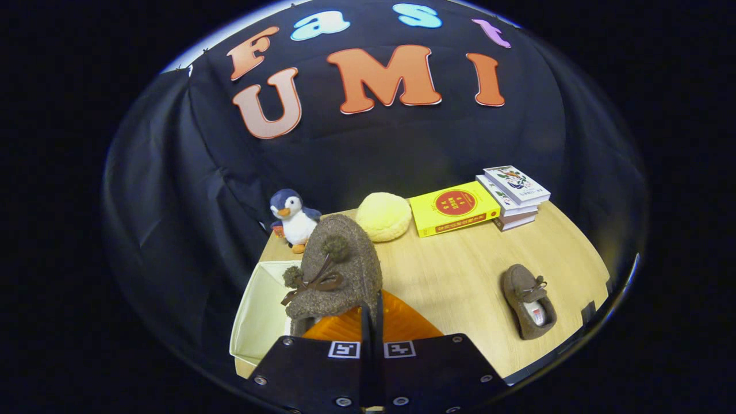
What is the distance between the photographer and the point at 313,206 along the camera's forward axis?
86.3 cm

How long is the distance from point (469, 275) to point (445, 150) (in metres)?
0.52

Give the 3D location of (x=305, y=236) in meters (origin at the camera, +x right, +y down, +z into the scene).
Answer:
(-0.221, 0.080, 0.574)

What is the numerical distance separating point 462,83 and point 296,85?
0.59 meters

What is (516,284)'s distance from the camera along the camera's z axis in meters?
0.29

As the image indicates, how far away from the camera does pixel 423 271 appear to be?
45.2 cm

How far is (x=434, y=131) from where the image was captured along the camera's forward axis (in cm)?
61.1

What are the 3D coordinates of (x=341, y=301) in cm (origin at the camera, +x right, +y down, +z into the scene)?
(-2.1, 6.5, 11.0)

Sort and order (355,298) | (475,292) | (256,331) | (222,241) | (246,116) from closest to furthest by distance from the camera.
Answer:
(355,298) → (256,331) → (475,292) → (246,116) → (222,241)

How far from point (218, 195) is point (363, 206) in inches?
29.78

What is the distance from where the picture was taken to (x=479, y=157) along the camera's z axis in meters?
0.67

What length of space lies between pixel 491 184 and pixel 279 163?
869 millimetres

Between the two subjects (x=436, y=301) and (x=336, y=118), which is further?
(x=336, y=118)

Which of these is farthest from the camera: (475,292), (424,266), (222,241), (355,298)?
(222,241)

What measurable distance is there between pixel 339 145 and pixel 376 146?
140 millimetres

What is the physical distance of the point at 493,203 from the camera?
1.648ft

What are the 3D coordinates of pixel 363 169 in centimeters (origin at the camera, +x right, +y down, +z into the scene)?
(-4.0, -20.3, 72.4)

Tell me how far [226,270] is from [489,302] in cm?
118.2

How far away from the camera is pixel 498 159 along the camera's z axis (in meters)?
0.67

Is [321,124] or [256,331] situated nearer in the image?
[256,331]

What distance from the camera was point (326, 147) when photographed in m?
0.66

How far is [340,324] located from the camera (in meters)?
0.09
